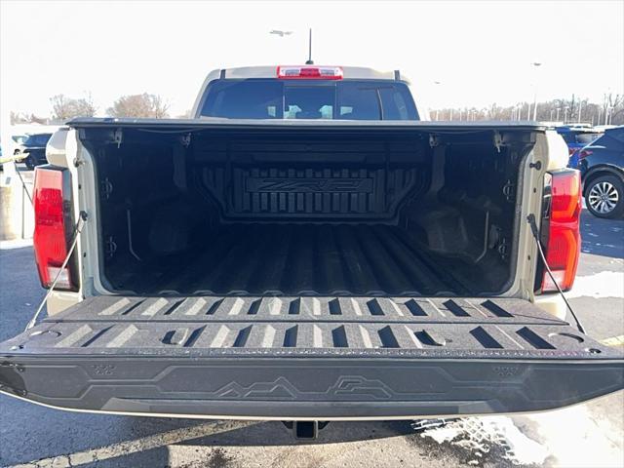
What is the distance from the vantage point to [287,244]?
3955 millimetres

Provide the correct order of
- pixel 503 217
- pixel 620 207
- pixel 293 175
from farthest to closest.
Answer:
pixel 620 207
pixel 293 175
pixel 503 217

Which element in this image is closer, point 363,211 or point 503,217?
point 503,217

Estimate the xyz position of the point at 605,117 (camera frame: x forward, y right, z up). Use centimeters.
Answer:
(5778, 3512, 1392)

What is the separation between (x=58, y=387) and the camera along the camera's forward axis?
179cm

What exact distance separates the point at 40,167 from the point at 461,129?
1970 millimetres

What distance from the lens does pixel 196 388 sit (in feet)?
5.85

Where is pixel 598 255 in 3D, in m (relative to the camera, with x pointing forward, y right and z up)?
(7.27, 4.30, -0.33)

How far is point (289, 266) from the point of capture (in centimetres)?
336

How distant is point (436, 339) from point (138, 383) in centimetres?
116

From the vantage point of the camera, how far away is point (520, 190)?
2385 mm

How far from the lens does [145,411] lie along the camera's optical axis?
180 cm

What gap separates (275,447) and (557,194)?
2059mm

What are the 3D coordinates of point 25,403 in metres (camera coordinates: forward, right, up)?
(3.30, -1.96, -1.16)

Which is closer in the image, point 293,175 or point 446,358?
point 446,358

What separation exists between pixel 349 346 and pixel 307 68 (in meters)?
2.89

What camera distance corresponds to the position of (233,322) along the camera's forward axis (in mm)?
2191

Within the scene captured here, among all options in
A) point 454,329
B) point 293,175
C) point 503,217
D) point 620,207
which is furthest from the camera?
point 620,207

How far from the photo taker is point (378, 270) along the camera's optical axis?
10.6 feet

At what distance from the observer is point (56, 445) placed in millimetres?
2855

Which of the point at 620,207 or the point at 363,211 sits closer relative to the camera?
the point at 363,211

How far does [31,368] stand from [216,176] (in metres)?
2.76

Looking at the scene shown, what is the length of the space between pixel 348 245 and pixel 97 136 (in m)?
2.10
